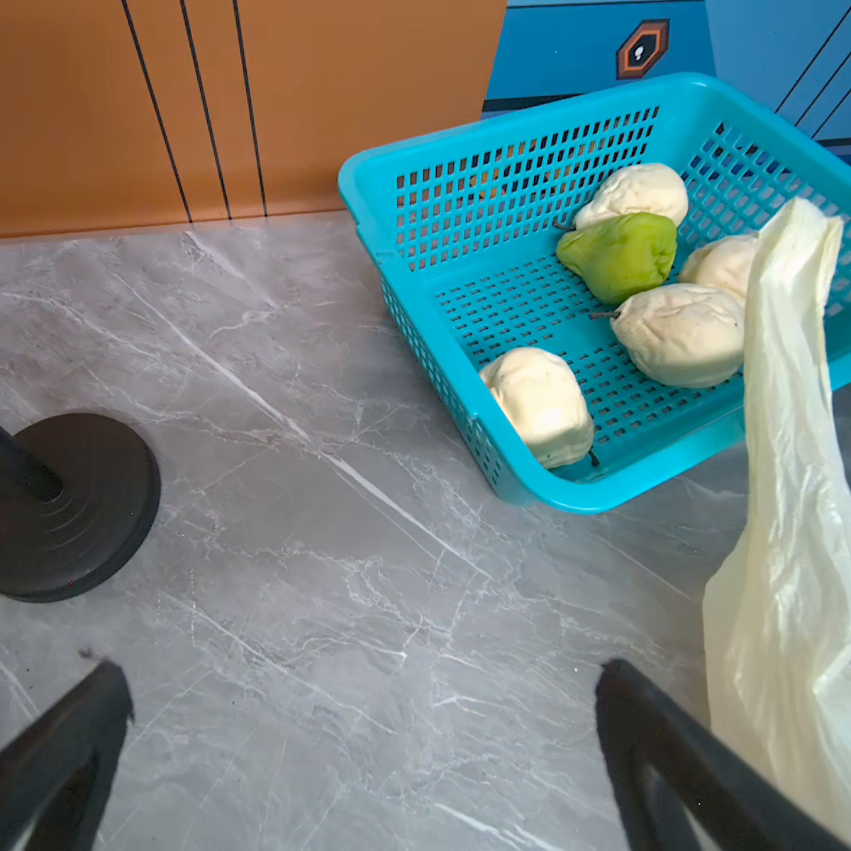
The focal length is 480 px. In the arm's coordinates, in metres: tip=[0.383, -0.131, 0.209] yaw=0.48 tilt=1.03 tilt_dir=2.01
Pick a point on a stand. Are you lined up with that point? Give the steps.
Stand: pixel (60, 503)
Going straight down, the gripper lands at: (344, 721)
Offset right in the picture: about -0.176 m
Offset up in the picture: about 0.108 m
Picture right, in the arm's axes = (cos(yaw), sin(yaw)) = (cos(0.48), sin(0.48)) = (0.887, 0.462)
Picture up, in the arm's axes = (-sin(yaw), cos(yaw)) = (-0.462, 0.887)
Move = offset right * picture right + offset up * picture up = -0.176 * (0.887, 0.462) + 0.108 * (-0.462, 0.887) = (-0.206, 0.014) m
New position = tip + move = (0.383, -0.131) + (-0.206, 0.014) = (0.177, -0.117) m
Distance to move = sqrt((-0.206)^2 + 0.014^2) = 0.206 m
Lined up (within 0.02 m)? 0.206 >= 0.02, so no
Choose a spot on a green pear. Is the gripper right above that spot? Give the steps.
Green pear: pixel (622, 255)
Going straight down, the gripper lands at: (344, 721)
Offset right in the picture: about 0.209 m
Offset up in the picture: about 0.291 m
Picture right, in the arm's axes = (cos(yaw), sin(yaw)) = (cos(0.48), sin(0.48)) = (0.887, 0.462)
Picture up, in the arm's axes = (-sin(yaw), cos(yaw)) = (-0.462, 0.887)
Move = offset right * picture right + offset up * picture up = 0.209 * (0.887, 0.462) + 0.291 * (-0.462, 0.887) = (0.051, 0.355) m
New position = tip + move = (0.383, -0.131) + (0.051, 0.355) = (0.434, 0.224) m
Distance to move = sqrt(0.051^2 + 0.355^2) = 0.359 m
Lined up (within 0.02 m)? 0.359 >= 0.02, so no
